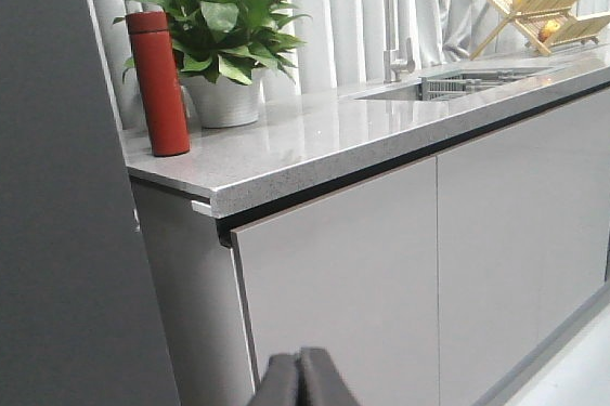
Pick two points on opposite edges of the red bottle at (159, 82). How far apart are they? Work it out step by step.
Real size ≈ 6.7 cm
Edge pixels: (139, 87), (178, 79)
Size in the image = √((178 - 139)² + (87 - 79)²) = 40 px
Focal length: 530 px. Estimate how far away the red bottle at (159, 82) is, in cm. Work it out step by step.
Distance = focal length × real size / size in the image = 530 × 6.7 / 40 = 88.8 cm
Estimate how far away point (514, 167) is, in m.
1.230
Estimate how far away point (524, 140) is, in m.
1.237
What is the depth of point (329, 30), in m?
1.630
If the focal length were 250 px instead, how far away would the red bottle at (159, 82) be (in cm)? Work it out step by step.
Distance = focal length × real size / size in the image = 250 × 6.7 / 40 = 41.9 cm
